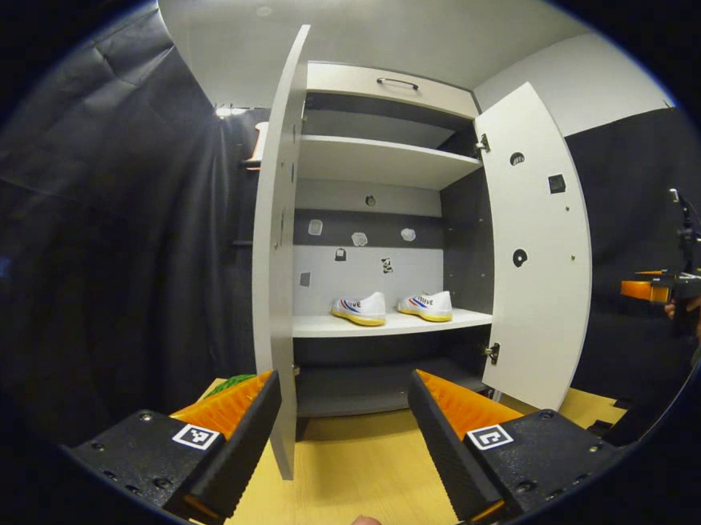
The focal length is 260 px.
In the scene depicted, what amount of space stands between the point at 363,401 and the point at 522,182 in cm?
63.1

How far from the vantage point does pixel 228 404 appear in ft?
0.32

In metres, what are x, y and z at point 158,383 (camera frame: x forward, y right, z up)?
(0.550, -0.607, -0.438)

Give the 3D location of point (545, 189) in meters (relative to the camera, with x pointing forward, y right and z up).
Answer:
(0.368, 0.377, 0.160)

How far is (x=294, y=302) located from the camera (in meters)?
0.71

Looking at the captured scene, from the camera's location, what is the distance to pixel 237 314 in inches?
37.67

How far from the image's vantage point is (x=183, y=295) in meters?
0.77

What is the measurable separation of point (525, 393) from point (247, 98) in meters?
1.70

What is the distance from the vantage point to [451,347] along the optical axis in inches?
27.04

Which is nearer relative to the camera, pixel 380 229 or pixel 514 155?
pixel 514 155

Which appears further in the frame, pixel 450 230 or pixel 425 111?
pixel 450 230

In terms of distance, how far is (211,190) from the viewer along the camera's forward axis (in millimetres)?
952

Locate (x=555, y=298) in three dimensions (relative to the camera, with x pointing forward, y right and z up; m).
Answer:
(0.349, 0.371, -0.072)

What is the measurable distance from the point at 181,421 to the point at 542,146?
62.9 centimetres

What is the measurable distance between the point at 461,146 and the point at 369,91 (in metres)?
0.32

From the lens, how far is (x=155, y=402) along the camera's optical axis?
0.50m

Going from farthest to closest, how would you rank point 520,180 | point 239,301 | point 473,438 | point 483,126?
point 239,301 → point 483,126 → point 520,180 → point 473,438

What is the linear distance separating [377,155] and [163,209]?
0.69 metres

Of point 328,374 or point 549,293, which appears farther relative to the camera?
point 328,374

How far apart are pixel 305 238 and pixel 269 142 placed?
520 millimetres

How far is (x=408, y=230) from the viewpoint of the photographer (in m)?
0.77

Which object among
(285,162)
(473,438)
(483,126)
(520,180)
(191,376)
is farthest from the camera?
(191,376)

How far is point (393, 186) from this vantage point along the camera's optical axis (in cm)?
76.6
